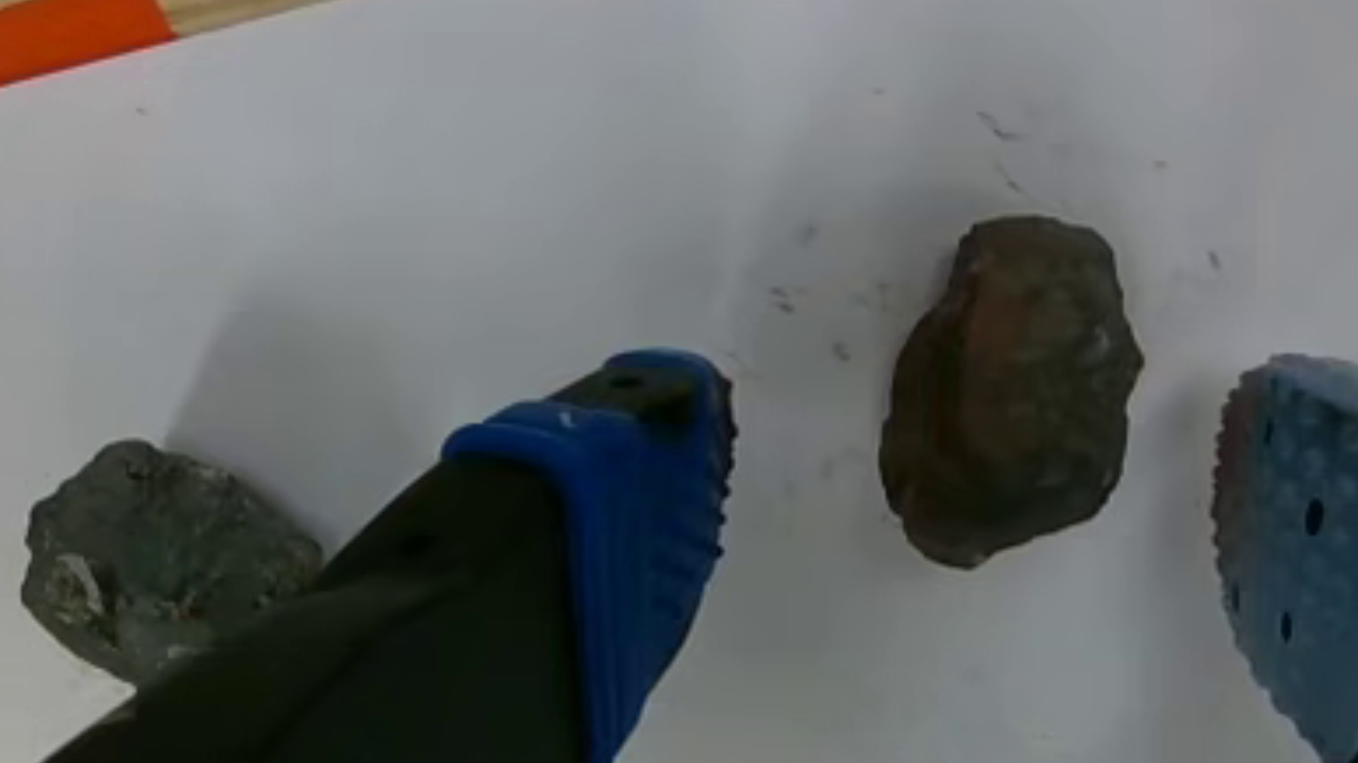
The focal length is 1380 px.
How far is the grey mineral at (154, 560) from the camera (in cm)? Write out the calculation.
True size ≈ 2.0 cm
Opposite edges: (68, 647), (238, 476)
Apparent size = √((238 − 68)² + (647 − 476)²) = 241 px
Distance = focal length × true size ÷ apparent size = 1380 × 2.0 ÷ 241 = 11.5 cm
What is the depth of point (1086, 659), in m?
0.138
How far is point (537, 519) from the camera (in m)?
0.103
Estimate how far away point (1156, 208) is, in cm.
11.9
